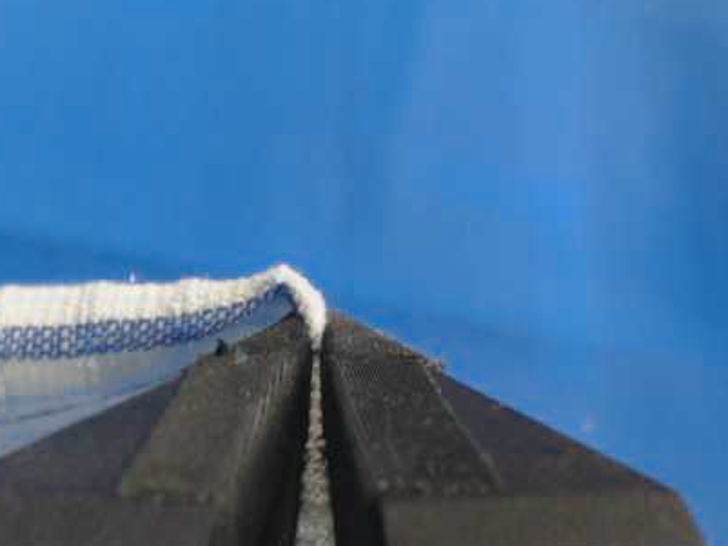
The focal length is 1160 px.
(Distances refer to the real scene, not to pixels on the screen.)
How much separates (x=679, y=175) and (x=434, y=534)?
33.5cm

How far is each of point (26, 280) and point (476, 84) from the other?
16.6cm

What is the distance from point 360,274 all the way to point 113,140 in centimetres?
8.1

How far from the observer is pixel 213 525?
0.293ft

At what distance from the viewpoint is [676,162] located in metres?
0.406

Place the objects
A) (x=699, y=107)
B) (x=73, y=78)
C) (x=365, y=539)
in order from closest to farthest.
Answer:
(x=365, y=539) → (x=73, y=78) → (x=699, y=107)

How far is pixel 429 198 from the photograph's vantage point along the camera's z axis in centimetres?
36.2

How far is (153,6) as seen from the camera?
0.353 meters

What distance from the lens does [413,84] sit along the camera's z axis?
1.241 ft

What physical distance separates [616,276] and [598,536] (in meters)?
0.294

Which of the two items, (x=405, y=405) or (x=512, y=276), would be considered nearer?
(x=405, y=405)

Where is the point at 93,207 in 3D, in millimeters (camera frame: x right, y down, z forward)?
(-75, -18, 317)

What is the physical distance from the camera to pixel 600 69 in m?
0.411

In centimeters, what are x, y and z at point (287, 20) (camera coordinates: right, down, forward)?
(-2.4, -8.1, 37.0)

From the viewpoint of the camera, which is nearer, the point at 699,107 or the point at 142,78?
the point at 142,78

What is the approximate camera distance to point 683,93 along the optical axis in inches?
16.55

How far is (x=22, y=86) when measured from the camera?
325 mm

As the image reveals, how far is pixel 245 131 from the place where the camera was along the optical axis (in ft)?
1.138

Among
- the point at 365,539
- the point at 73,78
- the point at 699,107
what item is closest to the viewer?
the point at 365,539

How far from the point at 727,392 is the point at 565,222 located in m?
0.075

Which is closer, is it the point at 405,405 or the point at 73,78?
the point at 405,405

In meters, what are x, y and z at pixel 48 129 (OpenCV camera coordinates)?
(-0.089, -0.040, 0.322)

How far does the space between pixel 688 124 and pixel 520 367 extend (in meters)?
0.125
